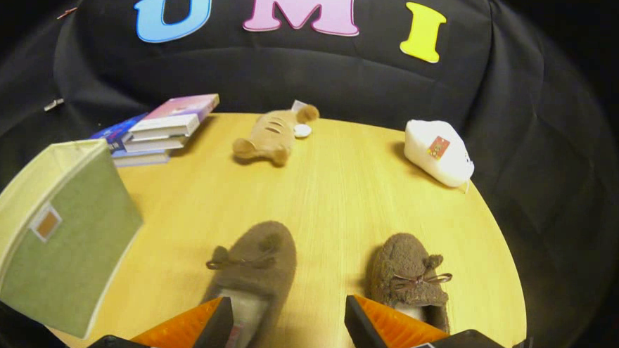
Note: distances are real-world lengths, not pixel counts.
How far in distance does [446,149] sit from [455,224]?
17.6cm

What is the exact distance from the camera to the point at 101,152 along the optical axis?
0.667 feet

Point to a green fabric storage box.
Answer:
(60, 238)

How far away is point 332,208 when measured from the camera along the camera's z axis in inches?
14.85

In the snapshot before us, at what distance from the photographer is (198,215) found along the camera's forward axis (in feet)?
1.11

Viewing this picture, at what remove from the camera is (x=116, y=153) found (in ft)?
1.37

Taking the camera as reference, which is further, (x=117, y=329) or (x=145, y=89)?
(x=145, y=89)

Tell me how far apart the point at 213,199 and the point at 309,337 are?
0.29 m

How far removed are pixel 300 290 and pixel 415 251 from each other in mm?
151

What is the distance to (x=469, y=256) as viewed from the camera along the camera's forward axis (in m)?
0.30

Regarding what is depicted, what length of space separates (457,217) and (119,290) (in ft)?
1.93

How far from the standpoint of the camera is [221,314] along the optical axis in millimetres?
100

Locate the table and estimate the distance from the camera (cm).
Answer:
(341, 178), 44.9 cm

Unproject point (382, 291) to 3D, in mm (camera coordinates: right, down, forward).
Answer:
(77, 132, 196)

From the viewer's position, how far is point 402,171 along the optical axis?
494mm

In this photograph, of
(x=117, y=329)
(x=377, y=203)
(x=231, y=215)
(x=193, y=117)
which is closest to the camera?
(x=117, y=329)

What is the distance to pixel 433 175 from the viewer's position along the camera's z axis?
47.3 centimetres

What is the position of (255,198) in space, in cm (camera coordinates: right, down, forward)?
(-9.1, 4.7, 38.3)

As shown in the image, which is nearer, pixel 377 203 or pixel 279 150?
pixel 377 203
